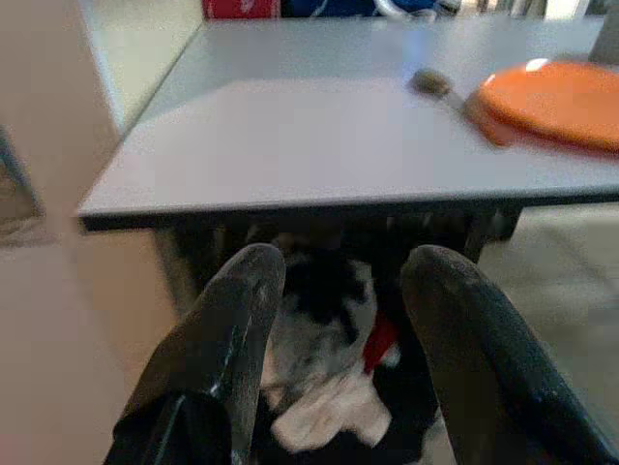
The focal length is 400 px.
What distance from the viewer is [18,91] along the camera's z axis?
0.936 feet

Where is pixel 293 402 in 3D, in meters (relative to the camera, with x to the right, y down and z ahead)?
(-0.032, 0.275, 0.635)

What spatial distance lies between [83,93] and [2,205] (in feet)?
0.463

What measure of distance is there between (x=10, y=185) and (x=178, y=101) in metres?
0.162

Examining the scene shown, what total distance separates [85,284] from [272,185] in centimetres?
27.4

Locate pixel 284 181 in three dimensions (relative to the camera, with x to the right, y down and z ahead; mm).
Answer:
(-19, -33, 266)

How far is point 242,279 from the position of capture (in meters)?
0.077

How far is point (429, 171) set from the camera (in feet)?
0.923

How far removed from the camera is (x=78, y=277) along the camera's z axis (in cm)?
40.6

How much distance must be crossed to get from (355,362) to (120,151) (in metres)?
0.563

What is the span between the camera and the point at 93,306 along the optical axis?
43.5 centimetres

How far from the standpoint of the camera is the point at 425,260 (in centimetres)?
9.3

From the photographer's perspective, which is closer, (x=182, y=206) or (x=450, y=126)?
(x=182, y=206)

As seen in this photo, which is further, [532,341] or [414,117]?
[414,117]

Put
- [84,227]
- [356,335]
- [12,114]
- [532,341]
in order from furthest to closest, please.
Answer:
[356,335], [12,114], [84,227], [532,341]

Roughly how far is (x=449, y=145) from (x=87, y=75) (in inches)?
11.05

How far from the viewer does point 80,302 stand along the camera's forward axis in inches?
17.02

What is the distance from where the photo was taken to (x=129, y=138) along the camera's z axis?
0.310m

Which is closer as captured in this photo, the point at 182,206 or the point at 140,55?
the point at 182,206

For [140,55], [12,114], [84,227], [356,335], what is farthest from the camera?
[356,335]

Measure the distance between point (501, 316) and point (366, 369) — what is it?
69.8 cm

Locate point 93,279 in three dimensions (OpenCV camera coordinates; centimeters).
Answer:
(-22.9, 5.0, 40.8)

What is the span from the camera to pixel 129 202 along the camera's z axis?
240 millimetres
